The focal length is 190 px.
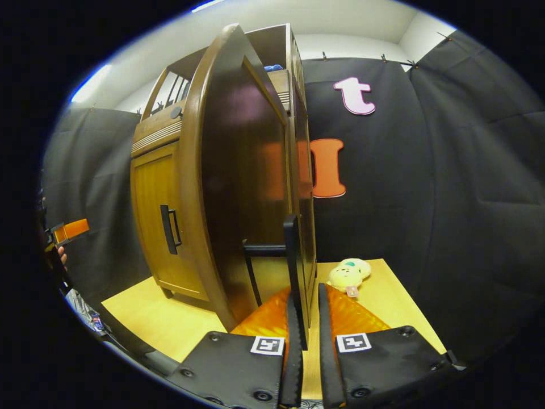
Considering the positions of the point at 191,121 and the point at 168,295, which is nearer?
the point at 191,121

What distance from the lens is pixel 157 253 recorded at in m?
0.510

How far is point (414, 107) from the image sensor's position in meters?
0.615

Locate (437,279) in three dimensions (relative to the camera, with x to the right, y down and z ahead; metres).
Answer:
(0.821, 0.444, 0.557)

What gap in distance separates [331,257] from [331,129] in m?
0.755

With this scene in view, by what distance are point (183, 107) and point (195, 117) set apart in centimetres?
45.1

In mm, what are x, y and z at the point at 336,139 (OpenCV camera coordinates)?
(301, -363, 792)

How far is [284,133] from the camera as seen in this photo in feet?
1.111

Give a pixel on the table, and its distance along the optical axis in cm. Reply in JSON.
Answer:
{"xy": [388, 301], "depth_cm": 42.7}

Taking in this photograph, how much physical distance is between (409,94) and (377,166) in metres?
0.567

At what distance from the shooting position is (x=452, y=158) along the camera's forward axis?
49.0 cm

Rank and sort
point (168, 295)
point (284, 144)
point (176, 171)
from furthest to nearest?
point (168, 295) > point (176, 171) > point (284, 144)

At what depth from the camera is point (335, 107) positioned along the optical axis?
0.766m

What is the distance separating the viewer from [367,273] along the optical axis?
61.1 centimetres

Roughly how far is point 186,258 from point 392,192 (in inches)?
35.69

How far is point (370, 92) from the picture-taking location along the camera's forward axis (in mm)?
700

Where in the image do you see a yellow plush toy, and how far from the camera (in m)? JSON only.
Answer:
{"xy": [349, 274], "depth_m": 0.571}

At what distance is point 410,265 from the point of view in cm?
72.2
